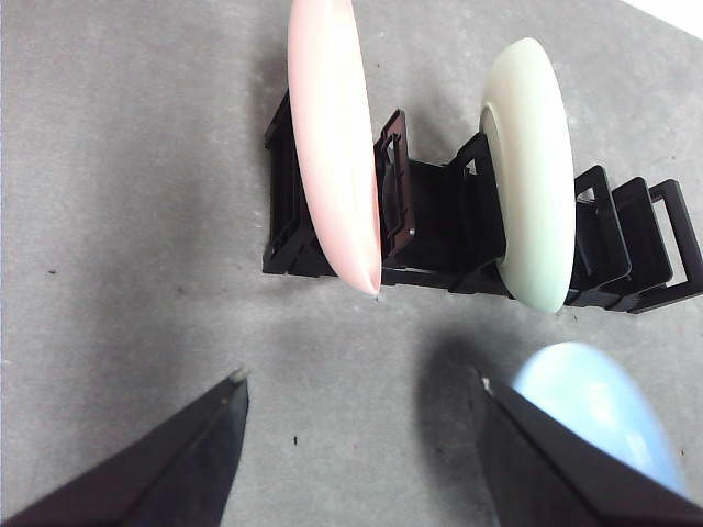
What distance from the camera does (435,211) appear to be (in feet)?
1.46

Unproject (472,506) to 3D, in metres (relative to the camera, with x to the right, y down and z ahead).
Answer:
(0.082, 0.176, 0.364)

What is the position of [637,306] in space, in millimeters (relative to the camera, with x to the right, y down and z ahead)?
(276, 43, 499)

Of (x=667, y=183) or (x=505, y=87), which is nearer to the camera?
(x=505, y=87)

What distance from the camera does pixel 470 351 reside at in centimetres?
41.4

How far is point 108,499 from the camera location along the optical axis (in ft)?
0.24

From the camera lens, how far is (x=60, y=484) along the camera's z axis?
0.27m

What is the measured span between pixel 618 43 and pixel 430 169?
479mm

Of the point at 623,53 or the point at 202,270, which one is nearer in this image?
the point at 202,270

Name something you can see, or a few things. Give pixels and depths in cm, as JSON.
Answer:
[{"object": "pale green plate", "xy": [537, 165], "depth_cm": 29.7}, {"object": "rack", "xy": [439, 220], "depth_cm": 44.4}, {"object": "blue plate", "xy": [599, 407], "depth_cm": 35.6}, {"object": "pink plate", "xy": [335, 132], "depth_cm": 23.1}]

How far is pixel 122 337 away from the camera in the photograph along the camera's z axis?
305mm

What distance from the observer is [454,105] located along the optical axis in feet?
1.71

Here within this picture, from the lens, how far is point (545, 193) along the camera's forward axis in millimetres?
297

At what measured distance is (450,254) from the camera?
43.3cm

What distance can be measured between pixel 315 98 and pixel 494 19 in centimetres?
47.8

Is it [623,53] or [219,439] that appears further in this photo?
[623,53]

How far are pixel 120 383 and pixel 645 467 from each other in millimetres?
355

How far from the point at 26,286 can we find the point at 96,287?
36 mm
